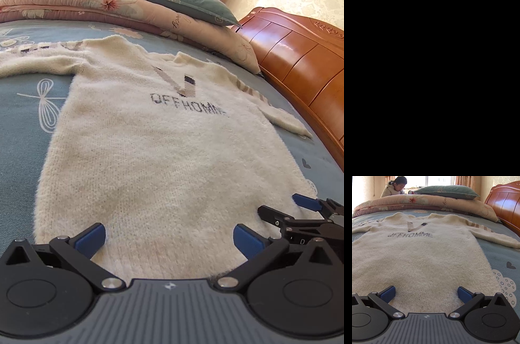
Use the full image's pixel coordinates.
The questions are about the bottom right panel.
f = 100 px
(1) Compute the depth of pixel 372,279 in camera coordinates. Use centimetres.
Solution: The depth is 14.9 cm.
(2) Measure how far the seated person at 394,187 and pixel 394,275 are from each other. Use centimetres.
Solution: Straight line: 153.0 cm.
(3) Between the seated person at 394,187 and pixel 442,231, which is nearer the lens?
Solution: The nearer one is pixel 442,231.
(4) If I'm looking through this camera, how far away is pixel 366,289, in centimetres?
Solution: 13.0 cm or so.
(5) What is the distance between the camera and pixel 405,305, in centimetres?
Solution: It's 12.0 cm away.
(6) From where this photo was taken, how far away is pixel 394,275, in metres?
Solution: I'd estimate 0.160 m.
